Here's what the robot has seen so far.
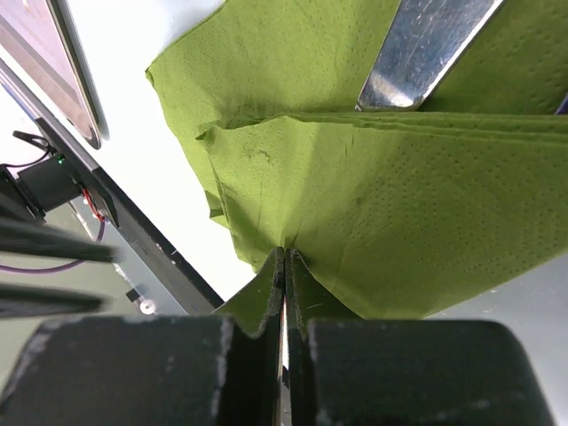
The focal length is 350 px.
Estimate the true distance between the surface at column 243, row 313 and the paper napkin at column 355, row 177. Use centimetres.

4.7

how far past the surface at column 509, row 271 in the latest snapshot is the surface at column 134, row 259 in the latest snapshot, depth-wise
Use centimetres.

48.0

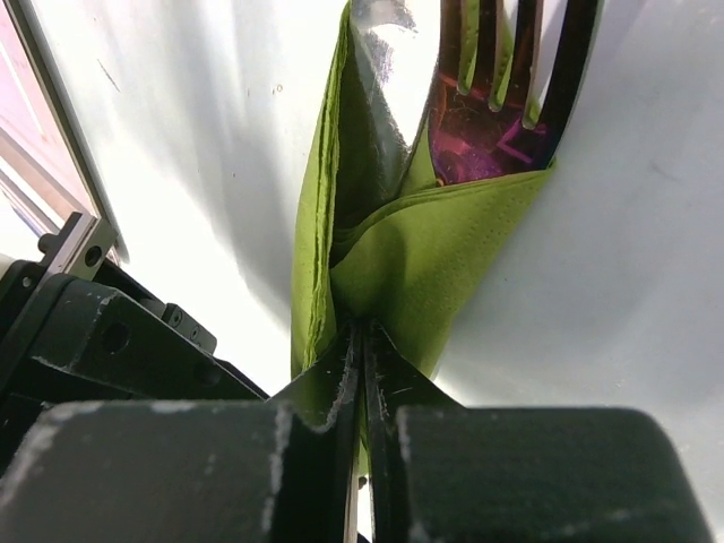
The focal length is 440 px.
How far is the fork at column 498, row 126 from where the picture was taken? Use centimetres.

8.1

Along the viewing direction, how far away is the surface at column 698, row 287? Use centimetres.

7.6

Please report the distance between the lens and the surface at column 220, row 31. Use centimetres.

12.8

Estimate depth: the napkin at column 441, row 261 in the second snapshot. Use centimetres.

10.5

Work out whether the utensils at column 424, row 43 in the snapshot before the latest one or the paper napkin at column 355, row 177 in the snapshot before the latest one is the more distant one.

paper napkin

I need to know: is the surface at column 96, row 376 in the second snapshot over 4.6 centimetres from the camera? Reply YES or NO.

YES

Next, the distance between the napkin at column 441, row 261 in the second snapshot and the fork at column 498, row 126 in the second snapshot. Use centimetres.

3.5

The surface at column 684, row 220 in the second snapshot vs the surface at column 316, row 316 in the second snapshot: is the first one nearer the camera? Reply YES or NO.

YES

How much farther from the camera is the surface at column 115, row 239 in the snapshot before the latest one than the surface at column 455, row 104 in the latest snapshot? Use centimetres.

48.4

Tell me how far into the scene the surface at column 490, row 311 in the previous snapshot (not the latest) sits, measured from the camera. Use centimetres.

10.0

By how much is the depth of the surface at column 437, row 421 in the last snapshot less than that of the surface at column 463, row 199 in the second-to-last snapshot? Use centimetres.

4.5

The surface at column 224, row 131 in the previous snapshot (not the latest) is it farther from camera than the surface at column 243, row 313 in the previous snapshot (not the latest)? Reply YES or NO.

YES

